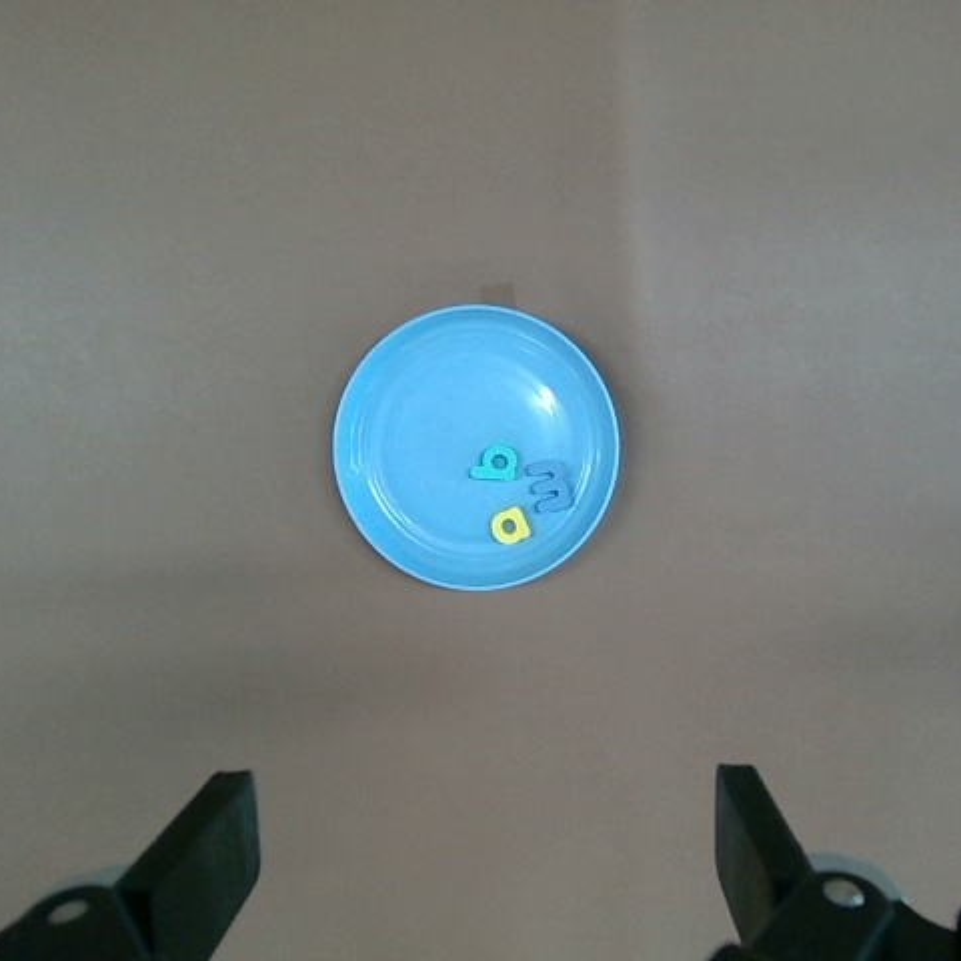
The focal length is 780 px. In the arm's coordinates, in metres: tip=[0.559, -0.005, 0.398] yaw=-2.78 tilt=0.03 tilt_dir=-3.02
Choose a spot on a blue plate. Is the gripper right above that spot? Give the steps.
Blue plate: at (467, 381)
Spot straight below the gripper: (508, 523)
Offset right in the picture ~ -0.028 m
Offset up in the picture ~ 0.102 m
Picture right, in the arm's axes = (cos(yaw), sin(yaw)) = (cos(-2.78), sin(-2.78)) = (-0.935, -0.354)
Picture up, in the arm's axes = (-sin(yaw), cos(yaw)) = (0.354, -0.935)
Move = offset right * picture right + offset up * picture up = -0.028 * (-0.935, -0.354) + 0.102 * (0.354, -0.935) = (0.062, -0.085) m
Target = tip + move = (0.559, -0.005) + (0.062, -0.085) = (0.621, -0.090) m
Distance to move = sqrt(0.062**2 + (-0.085)**2) = 0.105 m
Lined up (within 0.02 m)? 0.105 >= 0.02, so no
